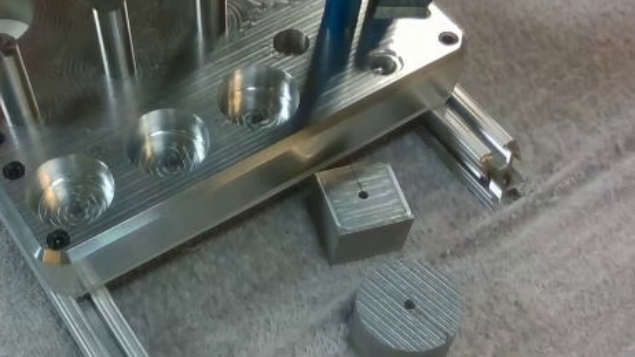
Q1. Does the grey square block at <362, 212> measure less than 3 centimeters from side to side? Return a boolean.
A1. False

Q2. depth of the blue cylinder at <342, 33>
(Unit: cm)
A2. 42.9

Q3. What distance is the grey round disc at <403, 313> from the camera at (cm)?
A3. 38.4

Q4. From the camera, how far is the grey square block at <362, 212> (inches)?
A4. 16.2

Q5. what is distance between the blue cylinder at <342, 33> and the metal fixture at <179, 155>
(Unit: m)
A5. 0.109

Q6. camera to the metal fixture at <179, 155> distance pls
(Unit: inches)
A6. 15.8

